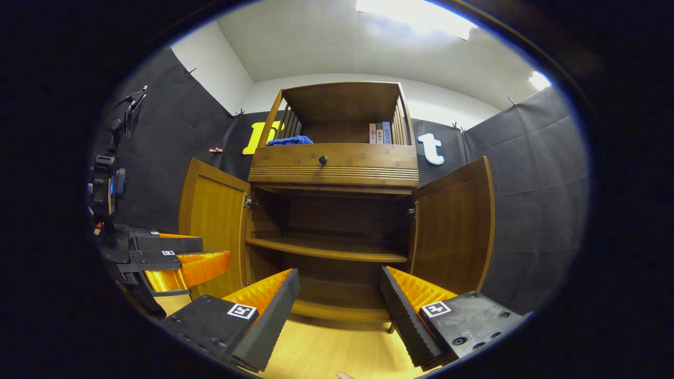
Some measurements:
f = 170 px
Compute the depth of point (467, 142) in camera coordinates.
(A) 42 inches
(B) 22 inches
Answer: A
Compute the depth of point (272, 100) in camera coordinates.
(A) 135 inches
(B) 579 inches
(C) 66 inches
(D) 280 inches
Answer: C
Compute the depth of the shoe cabinet seen at (331, 210) in camera coordinates.
(A) 9 inches
(B) 35 inches
(C) 18 inches
(D) 4 inches
Answer: B
Compute the depth of point (447, 101) in camera coordinates.
(A) 35 inches
(B) 59 inches
(C) 21 inches
Answer: B
Compute the depth of point (315, 198) in camera coordinates.
(A) 37 inches
(B) 18 inches
(C) 76 inches
Answer: A
